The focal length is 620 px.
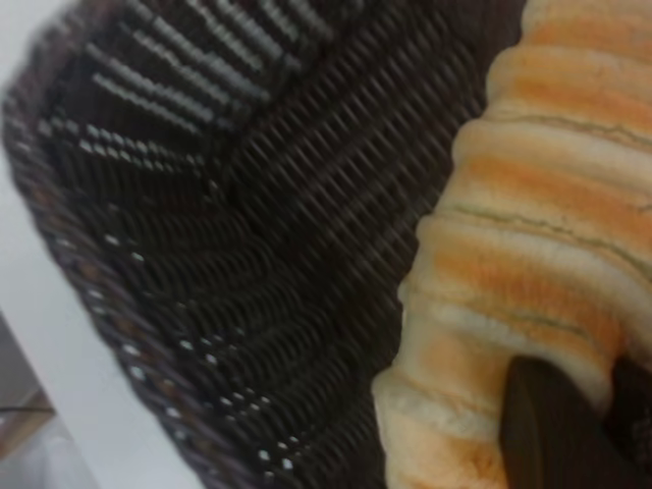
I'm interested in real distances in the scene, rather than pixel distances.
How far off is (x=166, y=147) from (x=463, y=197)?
192 millimetres

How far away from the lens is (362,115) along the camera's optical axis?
0.286 m

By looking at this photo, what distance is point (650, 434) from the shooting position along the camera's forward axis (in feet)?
0.352

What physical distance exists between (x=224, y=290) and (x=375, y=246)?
7.2cm

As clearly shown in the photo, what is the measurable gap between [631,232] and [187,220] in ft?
0.616

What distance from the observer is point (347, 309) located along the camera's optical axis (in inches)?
10.62

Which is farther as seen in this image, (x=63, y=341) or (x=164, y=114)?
(x=63, y=341)

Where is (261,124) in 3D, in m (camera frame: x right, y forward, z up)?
(-0.029, 0.300, 0.060)

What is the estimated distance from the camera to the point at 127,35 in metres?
0.237

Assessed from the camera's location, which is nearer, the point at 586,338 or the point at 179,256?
the point at 586,338

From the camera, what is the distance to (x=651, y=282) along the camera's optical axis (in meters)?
0.106

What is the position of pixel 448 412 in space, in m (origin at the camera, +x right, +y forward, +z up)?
(0.023, 0.113, -0.029)

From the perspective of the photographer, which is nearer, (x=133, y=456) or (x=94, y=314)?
(x=94, y=314)

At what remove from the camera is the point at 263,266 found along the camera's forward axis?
0.905 feet

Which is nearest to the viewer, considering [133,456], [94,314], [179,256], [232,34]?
[94,314]

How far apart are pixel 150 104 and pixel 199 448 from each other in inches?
5.92

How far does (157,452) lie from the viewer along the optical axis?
0.952 feet

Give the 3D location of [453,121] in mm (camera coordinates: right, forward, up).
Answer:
(58, 273, 56)

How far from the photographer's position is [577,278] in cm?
10.6

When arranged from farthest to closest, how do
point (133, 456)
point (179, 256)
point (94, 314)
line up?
point (133, 456), point (179, 256), point (94, 314)

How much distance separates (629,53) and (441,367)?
0.208 ft

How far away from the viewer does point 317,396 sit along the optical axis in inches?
9.05

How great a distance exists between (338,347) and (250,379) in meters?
0.065
